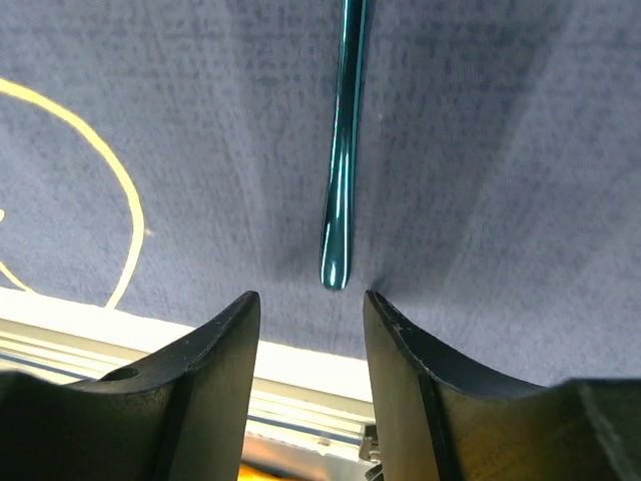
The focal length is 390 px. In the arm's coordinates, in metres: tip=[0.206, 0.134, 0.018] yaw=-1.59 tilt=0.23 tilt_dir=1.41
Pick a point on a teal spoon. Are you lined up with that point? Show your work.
Teal spoon: at (335, 263)
Spot straight below the gripper: (313, 286)
Offset right in the image ≈ 0.008 m
Offset up in the image ≈ 0.020 m
Image right, in the arm's axes = (cos(yaw), sin(yaw)) = (cos(-1.59), sin(-1.59)) = (-0.019, -1.000)
Image up, in the arm's axes = (-sin(yaw), cos(yaw)) = (1.000, -0.019)
Move = offset right · image right + offset up · image up = 0.008 · (-0.019, -1.000) + 0.020 · (1.000, -0.019) = (0.020, -0.008) m
Goal = tip + move = (0.206, 0.134) + (0.020, -0.008) = (0.226, 0.126) m
Distance to move = √(0.020² + (-0.008)²) = 0.022 m
Lined up (within 0.02 m)? 0.022 ≥ 0.02, so no
